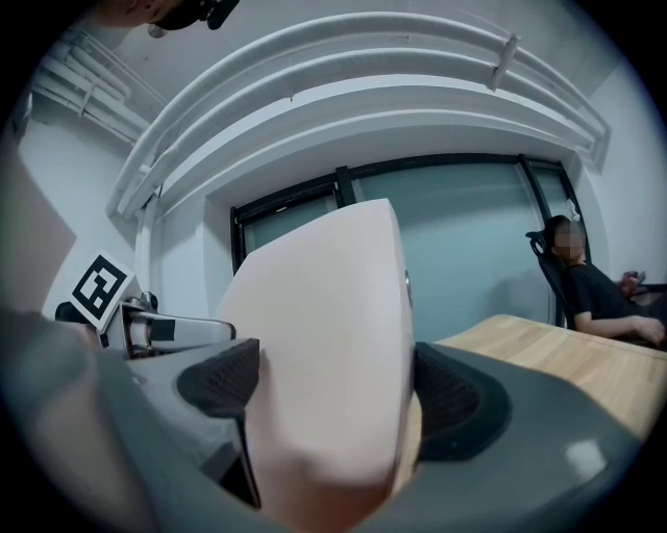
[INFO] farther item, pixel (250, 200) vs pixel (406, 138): Pixel (250, 200).
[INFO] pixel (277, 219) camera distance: 44.9 inches.
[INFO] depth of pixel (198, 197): 35.5 inches.
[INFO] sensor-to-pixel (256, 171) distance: 32.6 inches.
